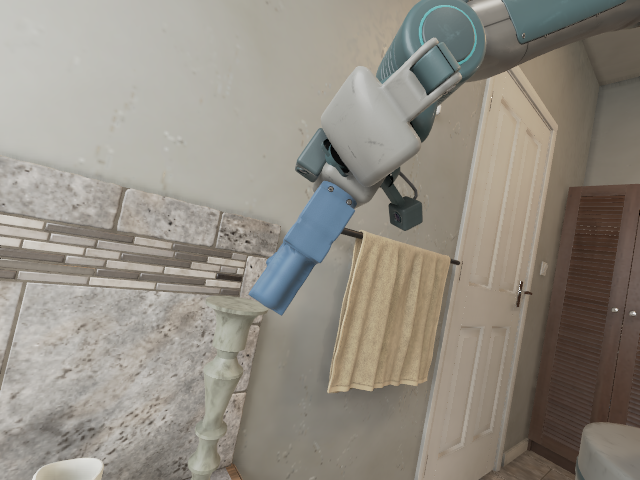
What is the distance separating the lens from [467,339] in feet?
4.378

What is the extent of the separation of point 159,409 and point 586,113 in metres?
3.052

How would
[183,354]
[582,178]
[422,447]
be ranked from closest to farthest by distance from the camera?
1. [183,354]
2. [422,447]
3. [582,178]

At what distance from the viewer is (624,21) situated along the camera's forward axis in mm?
297

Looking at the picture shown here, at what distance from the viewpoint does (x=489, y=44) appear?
0.249 metres

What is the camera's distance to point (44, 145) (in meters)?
0.438

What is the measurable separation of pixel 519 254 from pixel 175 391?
1779 millimetres

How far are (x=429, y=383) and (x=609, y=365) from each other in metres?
1.390

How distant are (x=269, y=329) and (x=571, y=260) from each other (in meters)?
2.187

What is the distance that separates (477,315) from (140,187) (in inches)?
56.06

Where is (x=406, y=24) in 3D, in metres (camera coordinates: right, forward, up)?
(0.068, 0.231, 0.170)

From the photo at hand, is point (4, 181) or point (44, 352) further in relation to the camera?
point (44, 352)

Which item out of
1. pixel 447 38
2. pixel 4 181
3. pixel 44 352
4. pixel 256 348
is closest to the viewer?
pixel 447 38

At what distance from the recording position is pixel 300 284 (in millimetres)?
240

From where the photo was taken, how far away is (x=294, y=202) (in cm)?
71.0

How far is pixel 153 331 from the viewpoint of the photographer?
0.539 meters

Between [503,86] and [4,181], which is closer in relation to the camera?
[4,181]

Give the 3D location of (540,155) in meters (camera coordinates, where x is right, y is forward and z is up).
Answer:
(1.263, 1.677, 0.484)

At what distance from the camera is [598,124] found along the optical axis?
227.5cm

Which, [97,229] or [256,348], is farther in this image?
[256,348]

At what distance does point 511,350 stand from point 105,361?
6.271ft

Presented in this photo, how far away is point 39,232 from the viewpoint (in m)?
0.436

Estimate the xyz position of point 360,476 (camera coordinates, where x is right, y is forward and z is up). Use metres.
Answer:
(0.131, 0.950, -0.767)
